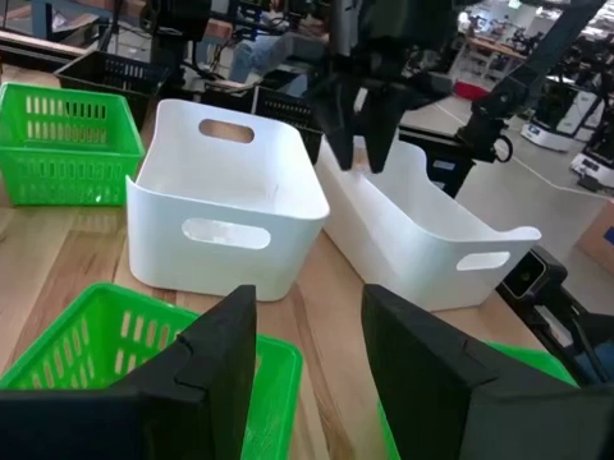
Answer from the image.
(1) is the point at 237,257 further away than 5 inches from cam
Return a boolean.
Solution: True
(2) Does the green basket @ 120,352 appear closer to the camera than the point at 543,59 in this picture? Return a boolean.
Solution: True
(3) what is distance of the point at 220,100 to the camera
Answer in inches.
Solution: Roughly 25.6 inches.
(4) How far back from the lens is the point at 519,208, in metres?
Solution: Roughly 3.114 metres.
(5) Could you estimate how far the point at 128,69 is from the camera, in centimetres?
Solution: Roughly 57.5 centimetres.
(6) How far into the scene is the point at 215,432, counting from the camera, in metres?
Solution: Roughly 0.060 metres.
